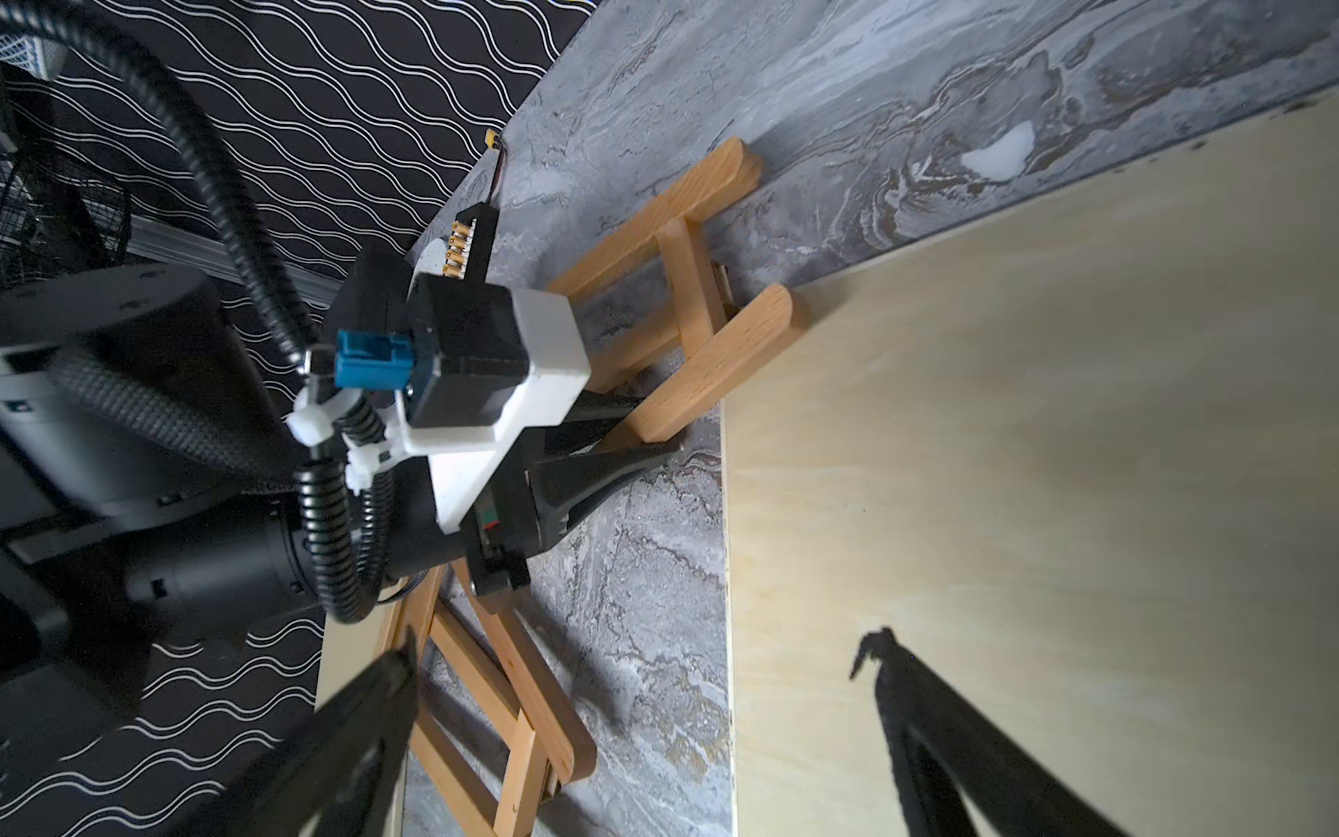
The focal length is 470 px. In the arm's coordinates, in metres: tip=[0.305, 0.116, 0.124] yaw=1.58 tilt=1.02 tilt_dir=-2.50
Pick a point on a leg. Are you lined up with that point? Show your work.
Leg: at (724, 354)
Going straight down, the gripper lands at: (863, 628)
Error right in the picture: about -0.036 m
Error up in the picture: about 0.102 m
Picture right, in the arm's axes = (cos(yaw), sin(yaw)) = (cos(1.58), sin(1.58)) = (-0.009, 1.000)
Picture up, in the arm's axes = (-sin(yaw), cos(yaw)) = (-1.000, -0.009)
Move = error right * picture right + error up * picture up = -0.036 * (-0.009, 1.000) + 0.102 * (-1.000, -0.009) = (-0.102, -0.037) m
New position = tip + move = (0.305, 0.116) + (-0.102, -0.037) = (0.203, 0.079) m
Distance to move = sqrt((-0.102)^2 + (-0.037)^2) = 0.109 m
Lined up (within 0.02 m)? 0.109 >= 0.02, so no
